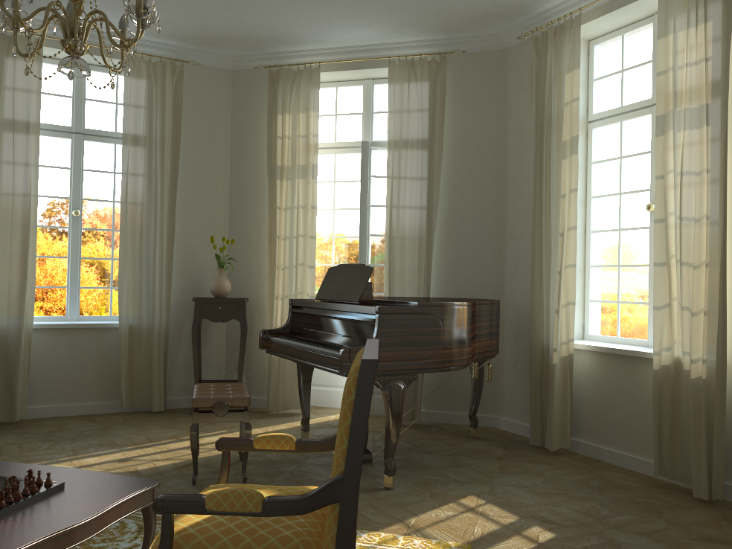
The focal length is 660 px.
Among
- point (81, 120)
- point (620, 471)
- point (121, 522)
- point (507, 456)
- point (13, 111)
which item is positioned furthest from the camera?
point (81, 120)

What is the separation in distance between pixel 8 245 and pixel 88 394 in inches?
60.8

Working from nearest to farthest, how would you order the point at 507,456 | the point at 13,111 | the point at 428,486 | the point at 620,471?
the point at 428,486 < the point at 620,471 < the point at 507,456 < the point at 13,111

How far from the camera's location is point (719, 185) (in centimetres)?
405

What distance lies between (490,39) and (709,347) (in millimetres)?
3451

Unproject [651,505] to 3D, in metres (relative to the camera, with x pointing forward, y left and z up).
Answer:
(3.95, -1.71, -1.39)

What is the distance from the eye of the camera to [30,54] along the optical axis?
2.81m

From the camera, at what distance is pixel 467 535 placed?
3.41m

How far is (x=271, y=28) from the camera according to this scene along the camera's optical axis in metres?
6.03

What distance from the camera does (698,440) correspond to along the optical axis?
160 inches

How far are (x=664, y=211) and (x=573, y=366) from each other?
1.49 m

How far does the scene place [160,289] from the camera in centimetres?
638

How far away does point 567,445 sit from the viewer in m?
5.04

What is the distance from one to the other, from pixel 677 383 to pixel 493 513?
5.24ft

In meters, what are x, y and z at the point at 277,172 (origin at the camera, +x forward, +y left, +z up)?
(6.56, 0.88, 1.01)

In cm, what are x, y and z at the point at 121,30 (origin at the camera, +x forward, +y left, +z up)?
(299, 110, 110)

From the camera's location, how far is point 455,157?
621 centimetres

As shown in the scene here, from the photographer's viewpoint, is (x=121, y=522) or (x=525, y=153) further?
(x=525, y=153)

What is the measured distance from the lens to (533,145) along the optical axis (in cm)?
542

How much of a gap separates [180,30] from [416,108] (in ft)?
7.58

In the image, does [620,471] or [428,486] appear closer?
[428,486]

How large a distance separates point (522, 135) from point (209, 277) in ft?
11.1

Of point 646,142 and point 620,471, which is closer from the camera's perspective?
point 620,471
